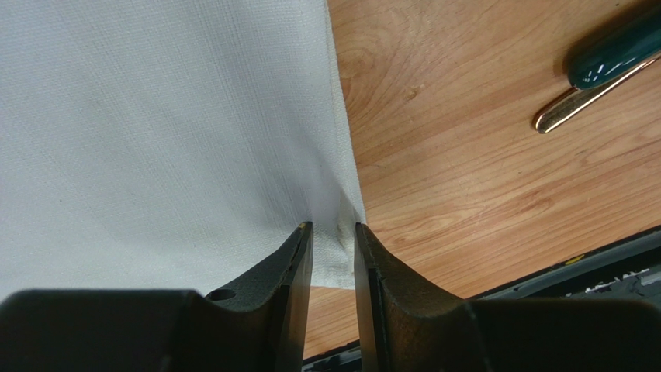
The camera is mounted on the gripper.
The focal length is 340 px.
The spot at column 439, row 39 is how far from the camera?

0.112 meters

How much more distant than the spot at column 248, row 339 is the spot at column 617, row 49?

0.064 meters

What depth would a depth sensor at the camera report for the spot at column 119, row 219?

0.137 meters

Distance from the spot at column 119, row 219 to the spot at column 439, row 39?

0.141 meters

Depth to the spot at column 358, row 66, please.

0.115 meters

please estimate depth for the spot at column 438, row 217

0.163 meters

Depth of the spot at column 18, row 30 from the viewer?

0.094 meters

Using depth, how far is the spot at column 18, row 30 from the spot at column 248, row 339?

0.112 meters

